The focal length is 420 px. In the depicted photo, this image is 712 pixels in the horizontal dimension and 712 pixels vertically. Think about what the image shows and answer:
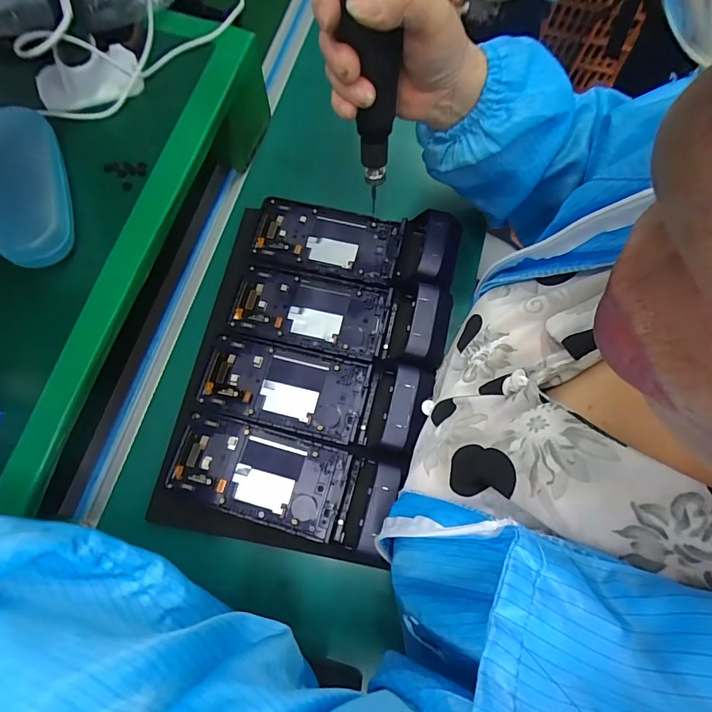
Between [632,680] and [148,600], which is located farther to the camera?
[148,600]

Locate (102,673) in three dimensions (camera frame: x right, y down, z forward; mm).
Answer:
(-113, 142, 187)

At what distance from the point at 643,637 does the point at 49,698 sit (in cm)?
22.8

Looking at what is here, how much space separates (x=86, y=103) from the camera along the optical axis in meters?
0.413

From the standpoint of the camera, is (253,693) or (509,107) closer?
(253,693)

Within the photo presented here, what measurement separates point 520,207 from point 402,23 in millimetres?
201

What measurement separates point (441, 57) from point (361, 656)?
0.470m

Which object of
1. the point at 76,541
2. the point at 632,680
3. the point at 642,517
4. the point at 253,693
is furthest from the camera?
the point at 76,541

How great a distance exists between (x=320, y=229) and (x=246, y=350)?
164mm

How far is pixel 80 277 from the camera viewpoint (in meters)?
0.387

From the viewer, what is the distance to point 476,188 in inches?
15.56

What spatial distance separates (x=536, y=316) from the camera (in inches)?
10.95

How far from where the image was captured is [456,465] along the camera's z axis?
0.830 feet

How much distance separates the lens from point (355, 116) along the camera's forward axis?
313 mm

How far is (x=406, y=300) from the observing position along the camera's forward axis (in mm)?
453

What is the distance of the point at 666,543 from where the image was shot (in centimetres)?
15.7

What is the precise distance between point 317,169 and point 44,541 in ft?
1.532

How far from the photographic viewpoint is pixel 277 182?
0.551 m

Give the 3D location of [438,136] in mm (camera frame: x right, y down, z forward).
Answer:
(70, -186, 355)

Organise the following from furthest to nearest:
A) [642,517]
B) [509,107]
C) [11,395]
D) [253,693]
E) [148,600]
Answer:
[11,395]
[509,107]
[148,600]
[253,693]
[642,517]

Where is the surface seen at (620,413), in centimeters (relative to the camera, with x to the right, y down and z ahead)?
(12.6, 2.8, 19.9)

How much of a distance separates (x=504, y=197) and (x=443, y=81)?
13.0 centimetres
